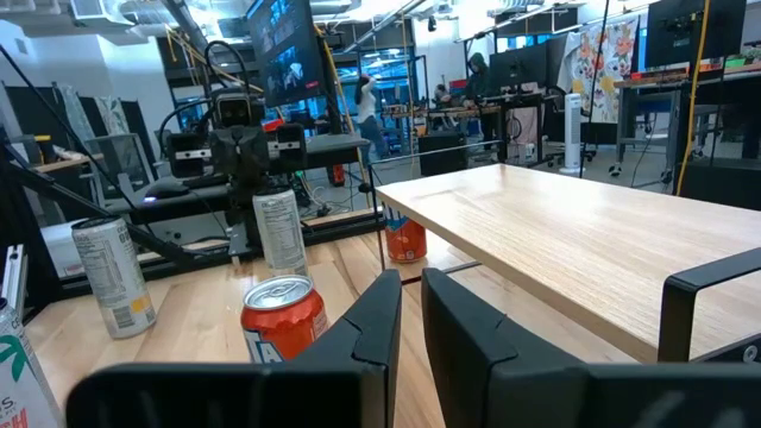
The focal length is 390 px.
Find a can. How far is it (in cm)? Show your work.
Location: (101, 235)
Opposite edges: (95, 219), (135, 335)
Size in pixels = √((135 − 95)² + (335 − 219)²) = 123 px
Physical size ≈ 15.9 cm
Distance = focal length × physical size / size in pixels = 390 × 15.9 / 123 = 50.4 cm
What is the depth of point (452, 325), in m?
0.079
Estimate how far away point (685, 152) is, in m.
1.989
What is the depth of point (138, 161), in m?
3.506
